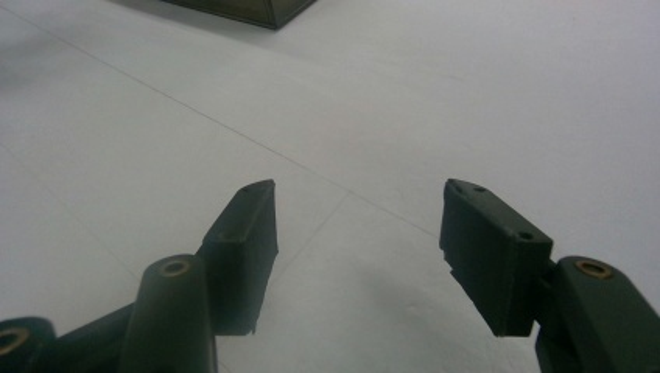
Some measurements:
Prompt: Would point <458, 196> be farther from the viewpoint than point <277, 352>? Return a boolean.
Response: false

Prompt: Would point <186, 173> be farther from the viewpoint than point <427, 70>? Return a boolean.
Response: false

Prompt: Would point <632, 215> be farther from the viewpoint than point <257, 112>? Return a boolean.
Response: false

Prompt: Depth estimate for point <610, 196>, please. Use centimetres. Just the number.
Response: 15.2

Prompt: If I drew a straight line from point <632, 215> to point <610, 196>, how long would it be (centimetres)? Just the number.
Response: 1.1

